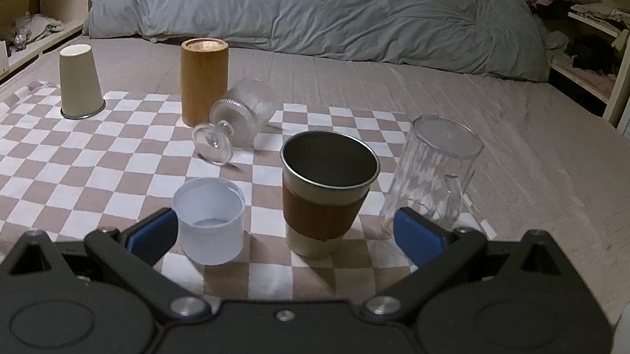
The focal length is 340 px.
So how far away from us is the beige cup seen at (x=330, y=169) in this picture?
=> roughly 313 millimeters
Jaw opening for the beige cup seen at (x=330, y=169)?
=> roughly 71 millimeters
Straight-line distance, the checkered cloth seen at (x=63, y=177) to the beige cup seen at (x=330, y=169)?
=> roughly 325 millimeters
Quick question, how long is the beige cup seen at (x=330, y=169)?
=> roughly 112 millimeters
